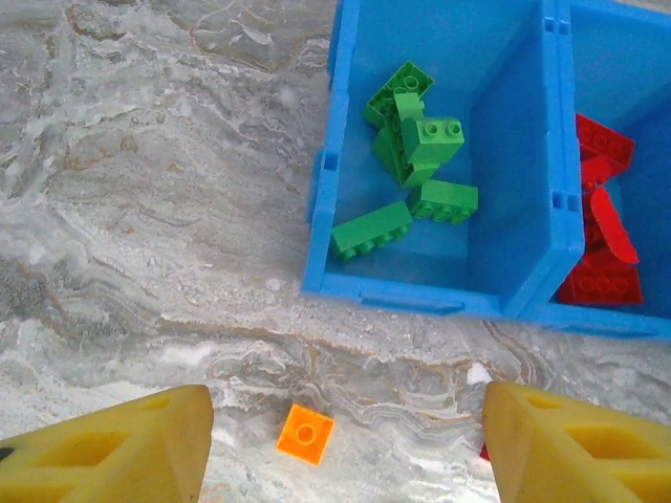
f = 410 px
A string stretched from the spot at pixel [246, 26] to the spot at pixel [255, 369] would measure 0.309m.
The direct distance between the spot at pixel [251, 443] and the spot at pixel [41, 368] works out to 0.156m.
The estimated depth of the spot at pixel [251, 443] from the camera is 0.293m.
The spot at pixel [246, 26] is at a depth of 0.383m.
The camera is separated from the spot at pixel [255, 369] by 0.306m.
Looking through the camera, the spot at pixel [163, 213] is about 0.326m away.
In this image, the spot at pixel [651, 157] is behind the spot at pixel [182, 314] by roughly 0.056m.
